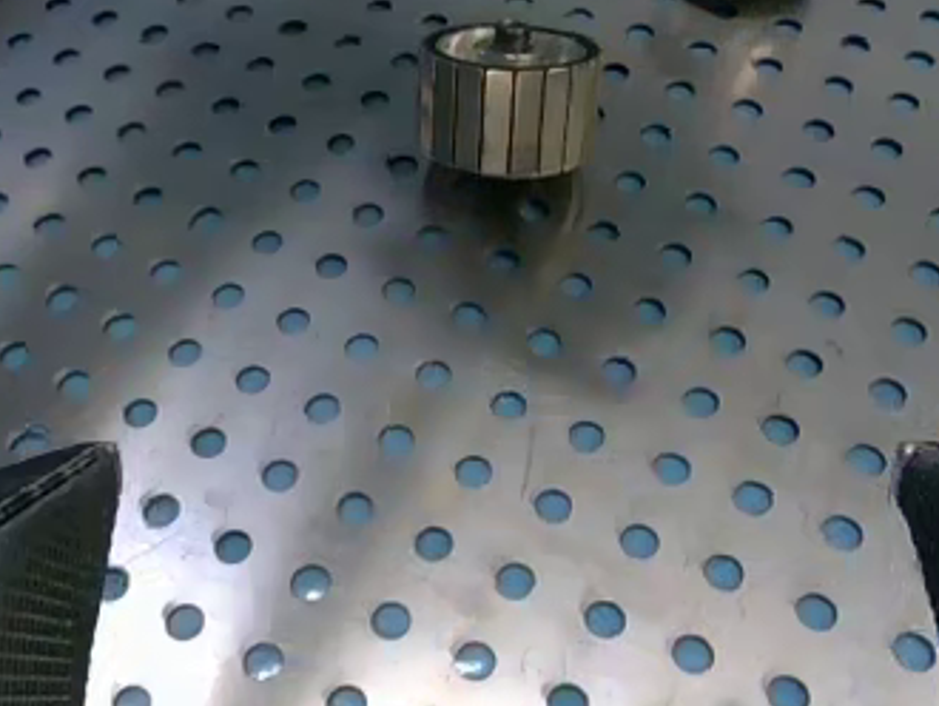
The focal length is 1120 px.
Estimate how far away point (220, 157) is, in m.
0.247
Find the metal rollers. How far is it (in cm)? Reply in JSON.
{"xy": [510, 92], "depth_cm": 21.1}
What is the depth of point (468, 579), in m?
0.185
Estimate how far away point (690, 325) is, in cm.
21.1
